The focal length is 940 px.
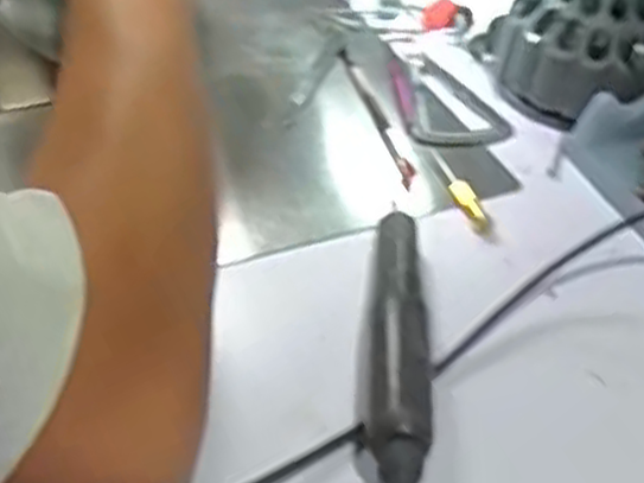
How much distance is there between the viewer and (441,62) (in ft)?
1.98

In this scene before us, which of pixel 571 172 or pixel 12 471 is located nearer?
pixel 12 471

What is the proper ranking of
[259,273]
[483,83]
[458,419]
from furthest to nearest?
[483,83] > [259,273] > [458,419]

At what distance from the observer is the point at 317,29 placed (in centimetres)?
59.5

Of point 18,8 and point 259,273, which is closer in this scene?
point 259,273

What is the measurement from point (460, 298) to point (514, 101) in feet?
0.60

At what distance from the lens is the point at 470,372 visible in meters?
0.42

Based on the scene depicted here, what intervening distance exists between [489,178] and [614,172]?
0.248 feet

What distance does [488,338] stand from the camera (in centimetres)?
42.9

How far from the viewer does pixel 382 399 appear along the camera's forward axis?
36.2 cm

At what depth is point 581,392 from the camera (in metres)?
0.42

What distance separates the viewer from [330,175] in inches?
19.73

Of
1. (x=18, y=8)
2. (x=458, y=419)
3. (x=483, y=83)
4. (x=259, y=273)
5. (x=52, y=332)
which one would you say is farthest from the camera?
(x=483, y=83)

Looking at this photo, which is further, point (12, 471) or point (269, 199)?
point (269, 199)

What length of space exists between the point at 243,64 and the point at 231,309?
0.643 ft

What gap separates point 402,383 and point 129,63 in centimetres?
17.4

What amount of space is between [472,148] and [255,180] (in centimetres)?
12.5

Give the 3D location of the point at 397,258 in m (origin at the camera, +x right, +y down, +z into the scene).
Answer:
(0.035, 0.008, 0.441)

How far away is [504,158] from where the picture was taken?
535 mm

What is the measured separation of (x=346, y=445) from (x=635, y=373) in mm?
142

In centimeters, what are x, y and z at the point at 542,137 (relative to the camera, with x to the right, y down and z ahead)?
(12.7, -6.0, 55.3)

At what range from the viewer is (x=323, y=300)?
1.414 ft

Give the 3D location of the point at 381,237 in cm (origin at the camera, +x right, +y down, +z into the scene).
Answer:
(2.8, -0.2, 45.3)
